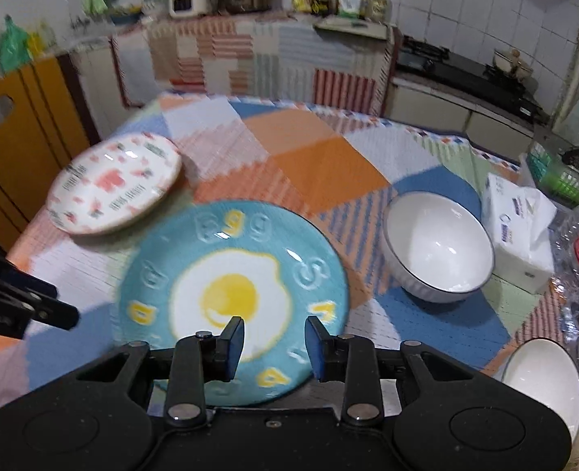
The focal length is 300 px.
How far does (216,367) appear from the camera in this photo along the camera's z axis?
0.291ft

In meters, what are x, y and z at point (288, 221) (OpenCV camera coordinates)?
(-0.001, -0.013, 0.291)

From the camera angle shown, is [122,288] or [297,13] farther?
[297,13]

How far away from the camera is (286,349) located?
0.23m

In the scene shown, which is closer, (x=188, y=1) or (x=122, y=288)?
(x=122, y=288)

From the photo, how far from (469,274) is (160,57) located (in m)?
1.51

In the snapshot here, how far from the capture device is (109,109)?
1.49 meters

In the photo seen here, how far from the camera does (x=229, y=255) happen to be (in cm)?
28.6

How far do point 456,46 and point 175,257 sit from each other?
5.259 ft

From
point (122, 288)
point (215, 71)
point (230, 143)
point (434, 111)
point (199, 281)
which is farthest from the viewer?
point (215, 71)

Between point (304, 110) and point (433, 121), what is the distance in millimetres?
863

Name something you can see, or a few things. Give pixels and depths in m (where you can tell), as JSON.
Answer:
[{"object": "tissue pack", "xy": [519, 234], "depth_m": 0.274}, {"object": "cloth-covered counter", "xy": [257, 63], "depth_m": 1.132}, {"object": "green basket", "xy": [558, 177]}, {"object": "orange cabinet", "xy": [13, 136]}]

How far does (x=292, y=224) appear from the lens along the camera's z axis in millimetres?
289

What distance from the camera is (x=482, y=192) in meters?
0.37

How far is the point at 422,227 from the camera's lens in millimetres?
308

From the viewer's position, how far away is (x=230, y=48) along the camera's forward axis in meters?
1.10

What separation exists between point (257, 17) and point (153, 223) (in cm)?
119.7

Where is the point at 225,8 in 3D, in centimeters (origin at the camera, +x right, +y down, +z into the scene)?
(-30.0, -115.3, 119.2)
